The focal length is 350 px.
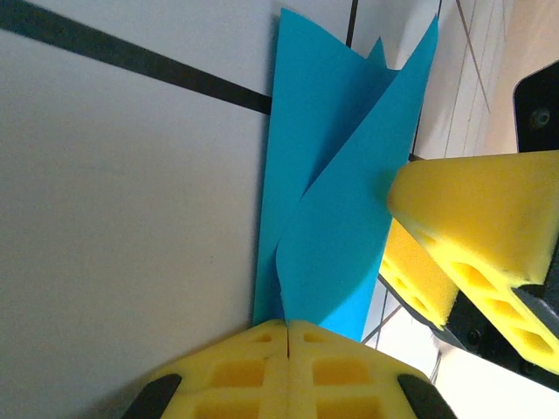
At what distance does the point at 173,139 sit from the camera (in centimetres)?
6.0

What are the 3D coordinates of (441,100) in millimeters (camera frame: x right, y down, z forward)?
(107, -73, 225)

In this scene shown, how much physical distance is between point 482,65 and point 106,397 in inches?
16.42

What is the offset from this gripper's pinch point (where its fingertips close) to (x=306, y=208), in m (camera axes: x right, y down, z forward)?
(0.006, -0.035, 0.000)

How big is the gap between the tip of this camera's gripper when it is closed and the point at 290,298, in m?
0.01

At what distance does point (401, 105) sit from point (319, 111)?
0.100 feet

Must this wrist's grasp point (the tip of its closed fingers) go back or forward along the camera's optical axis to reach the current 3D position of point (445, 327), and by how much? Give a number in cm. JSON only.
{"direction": "forward", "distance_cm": 4.1}

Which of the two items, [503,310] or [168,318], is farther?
[503,310]

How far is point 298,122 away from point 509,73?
2.017 feet

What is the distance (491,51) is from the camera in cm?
38.0

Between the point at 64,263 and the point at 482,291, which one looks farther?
the point at 482,291

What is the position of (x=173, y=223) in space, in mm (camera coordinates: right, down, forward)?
(-19, 2, 64)

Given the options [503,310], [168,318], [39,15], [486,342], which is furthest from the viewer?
[486,342]

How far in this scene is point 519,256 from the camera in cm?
7.3

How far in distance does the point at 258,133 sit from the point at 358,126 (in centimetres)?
4.1

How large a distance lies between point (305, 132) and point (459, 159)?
4.0 centimetres

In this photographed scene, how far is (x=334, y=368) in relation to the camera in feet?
0.24

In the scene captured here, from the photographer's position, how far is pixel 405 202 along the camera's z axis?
91mm

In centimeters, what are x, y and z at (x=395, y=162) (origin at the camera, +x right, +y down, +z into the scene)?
(3.7, -1.5, 10.8)

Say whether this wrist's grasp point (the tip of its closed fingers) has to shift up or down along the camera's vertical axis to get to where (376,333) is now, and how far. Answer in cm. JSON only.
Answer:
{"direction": "down", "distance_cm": 3.7}

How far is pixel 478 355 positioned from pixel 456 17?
0.20 m

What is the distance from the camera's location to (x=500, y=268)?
74mm

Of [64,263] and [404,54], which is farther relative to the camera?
[404,54]

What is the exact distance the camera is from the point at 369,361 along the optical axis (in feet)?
0.23

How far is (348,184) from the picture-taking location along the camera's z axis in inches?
3.95

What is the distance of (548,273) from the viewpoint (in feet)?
0.23

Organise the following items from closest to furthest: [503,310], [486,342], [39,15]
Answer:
1. [39,15]
2. [503,310]
3. [486,342]
